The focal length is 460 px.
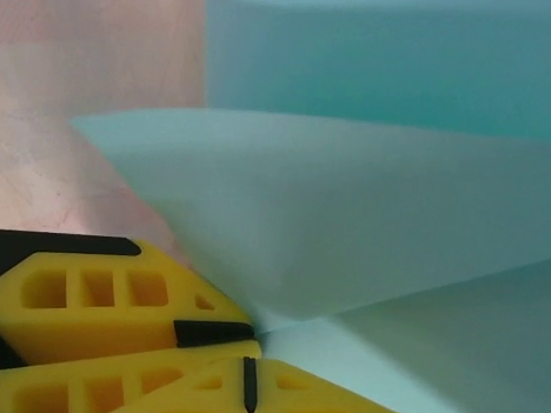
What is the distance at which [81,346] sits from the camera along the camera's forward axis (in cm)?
10.4

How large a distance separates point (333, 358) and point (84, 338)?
5.8 centimetres

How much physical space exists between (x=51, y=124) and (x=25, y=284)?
8.7 centimetres

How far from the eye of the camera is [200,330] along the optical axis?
0.364 ft

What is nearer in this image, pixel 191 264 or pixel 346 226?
pixel 346 226

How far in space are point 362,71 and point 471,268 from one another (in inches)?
1.50

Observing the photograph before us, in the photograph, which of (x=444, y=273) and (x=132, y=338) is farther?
(x=132, y=338)

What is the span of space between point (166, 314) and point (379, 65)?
7.2 centimetres

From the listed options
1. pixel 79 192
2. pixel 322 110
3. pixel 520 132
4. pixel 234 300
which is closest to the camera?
pixel 520 132

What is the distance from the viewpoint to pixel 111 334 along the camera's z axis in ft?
0.342

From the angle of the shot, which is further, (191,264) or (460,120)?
(191,264)

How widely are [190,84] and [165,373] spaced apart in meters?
0.067

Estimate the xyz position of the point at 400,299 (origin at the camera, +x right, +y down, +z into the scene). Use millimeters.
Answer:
(24, 18, 90)

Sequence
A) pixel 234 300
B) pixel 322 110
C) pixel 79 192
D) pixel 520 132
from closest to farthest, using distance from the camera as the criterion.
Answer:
pixel 520 132, pixel 322 110, pixel 234 300, pixel 79 192

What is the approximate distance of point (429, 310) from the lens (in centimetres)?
8.7

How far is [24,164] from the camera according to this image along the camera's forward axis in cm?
19.9

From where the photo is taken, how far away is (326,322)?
10.6 centimetres

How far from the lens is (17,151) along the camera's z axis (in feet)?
0.655

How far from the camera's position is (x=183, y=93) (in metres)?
0.112

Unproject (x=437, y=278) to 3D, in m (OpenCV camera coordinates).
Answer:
(0.029, 0.013, 0.084)

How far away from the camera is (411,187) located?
0.081 m

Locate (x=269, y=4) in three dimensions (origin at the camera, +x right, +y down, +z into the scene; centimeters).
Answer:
(-0.1, -3.8, 8.8)
